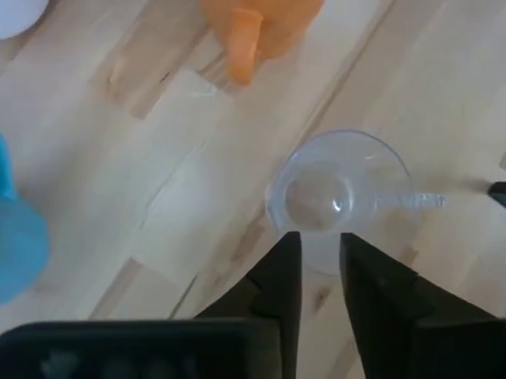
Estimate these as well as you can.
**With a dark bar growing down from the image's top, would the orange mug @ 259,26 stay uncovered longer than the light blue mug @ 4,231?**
no

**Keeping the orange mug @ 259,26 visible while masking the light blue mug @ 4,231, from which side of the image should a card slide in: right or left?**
left

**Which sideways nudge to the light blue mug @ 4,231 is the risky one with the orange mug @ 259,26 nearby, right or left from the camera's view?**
right

